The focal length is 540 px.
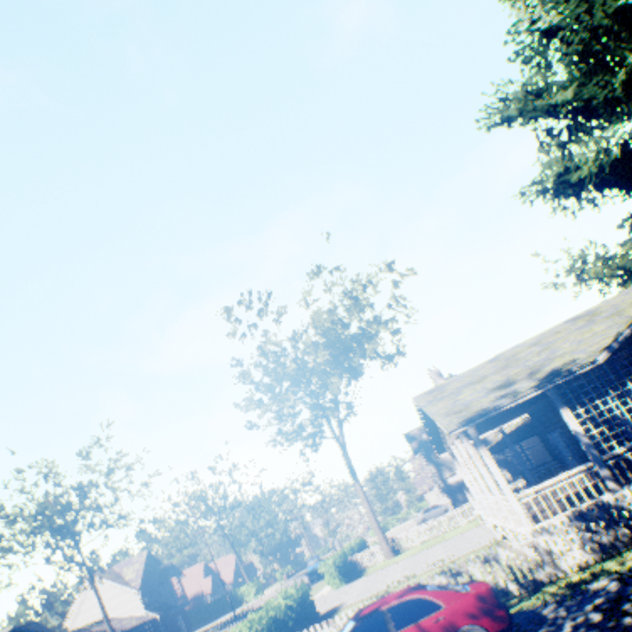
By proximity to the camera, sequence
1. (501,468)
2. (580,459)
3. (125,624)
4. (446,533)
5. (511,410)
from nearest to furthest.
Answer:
(511,410) → (580,459) → (446,533) → (501,468) → (125,624)

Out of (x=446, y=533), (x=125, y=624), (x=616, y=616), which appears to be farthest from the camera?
(x=125, y=624)

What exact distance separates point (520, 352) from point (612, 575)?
33.2 feet

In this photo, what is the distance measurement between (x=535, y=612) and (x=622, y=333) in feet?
27.5

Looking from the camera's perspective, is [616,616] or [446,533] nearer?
[616,616]

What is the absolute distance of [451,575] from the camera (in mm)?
13674

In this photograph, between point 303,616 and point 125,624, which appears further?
point 125,624

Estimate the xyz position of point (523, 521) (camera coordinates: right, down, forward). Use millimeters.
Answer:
(5858, 6017, 15600)

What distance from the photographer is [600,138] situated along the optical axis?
49957 mm

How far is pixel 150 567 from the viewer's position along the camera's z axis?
6208 cm

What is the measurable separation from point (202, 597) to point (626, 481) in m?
68.1

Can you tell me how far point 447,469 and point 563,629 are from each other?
37979 millimetres

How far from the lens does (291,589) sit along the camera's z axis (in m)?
23.8

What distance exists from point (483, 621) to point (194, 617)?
69.1 metres

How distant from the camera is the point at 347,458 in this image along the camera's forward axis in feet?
135

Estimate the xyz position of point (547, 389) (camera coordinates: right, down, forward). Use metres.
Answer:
(6.49, 2.26, 16.30)

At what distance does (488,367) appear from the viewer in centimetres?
2117

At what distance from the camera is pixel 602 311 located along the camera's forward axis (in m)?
20.9

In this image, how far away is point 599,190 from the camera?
51.3m

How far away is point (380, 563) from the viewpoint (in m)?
37.8

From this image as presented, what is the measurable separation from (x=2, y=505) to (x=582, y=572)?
147 ft

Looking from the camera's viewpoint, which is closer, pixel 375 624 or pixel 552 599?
pixel 375 624

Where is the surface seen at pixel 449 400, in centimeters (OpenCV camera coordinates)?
(452, 312, 1928)
